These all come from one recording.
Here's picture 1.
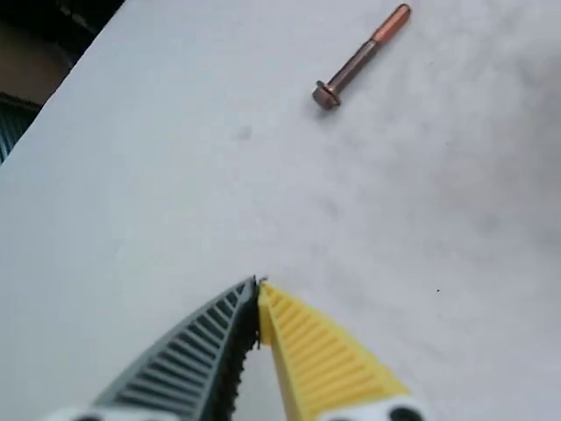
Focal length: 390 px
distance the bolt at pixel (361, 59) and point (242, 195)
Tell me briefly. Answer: About 4.5 inches, straight-line.
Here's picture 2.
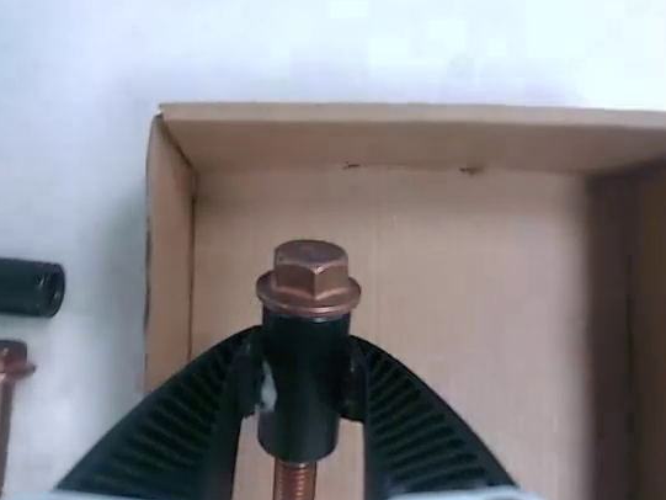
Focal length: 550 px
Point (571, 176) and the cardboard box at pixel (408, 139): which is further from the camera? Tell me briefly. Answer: Point (571, 176), by depth.
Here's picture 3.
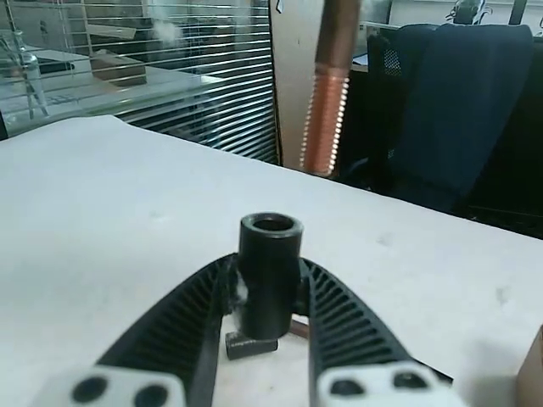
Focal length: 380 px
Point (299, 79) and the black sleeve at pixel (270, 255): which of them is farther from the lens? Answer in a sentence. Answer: Point (299, 79), it's more distant.
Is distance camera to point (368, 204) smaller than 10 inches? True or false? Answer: false
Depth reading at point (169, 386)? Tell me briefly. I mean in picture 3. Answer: Close to 2.9 inches.
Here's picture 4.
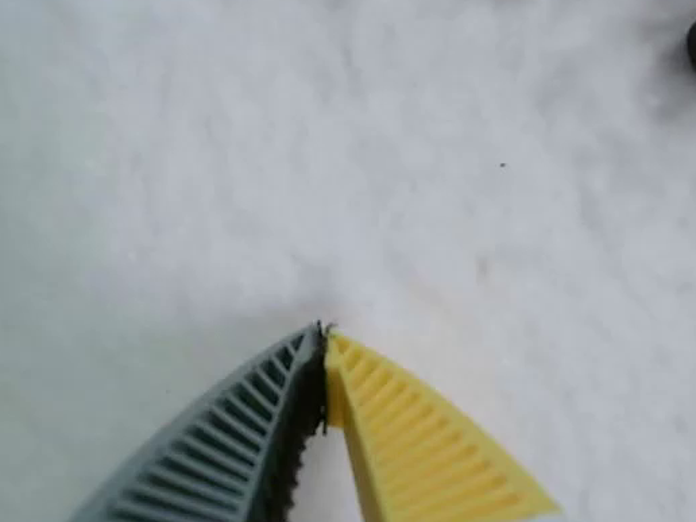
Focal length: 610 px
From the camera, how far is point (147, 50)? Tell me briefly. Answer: Maybe 6.4 inches.
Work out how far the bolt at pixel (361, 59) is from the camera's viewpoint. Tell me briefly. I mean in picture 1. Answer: Roughly 9.4 inches from the viewpoint.
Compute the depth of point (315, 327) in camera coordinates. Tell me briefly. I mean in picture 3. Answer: 3.9 inches, roughly.
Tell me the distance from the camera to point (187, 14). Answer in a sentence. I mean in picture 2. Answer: I'd estimate 7.4 inches.
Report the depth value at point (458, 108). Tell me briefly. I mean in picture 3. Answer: 21.0 inches.
